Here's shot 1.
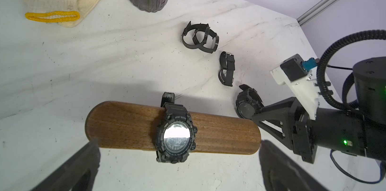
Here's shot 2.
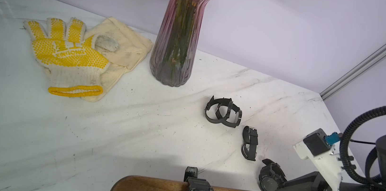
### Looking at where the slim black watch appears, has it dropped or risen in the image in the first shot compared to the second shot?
risen

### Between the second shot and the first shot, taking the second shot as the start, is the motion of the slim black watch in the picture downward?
no

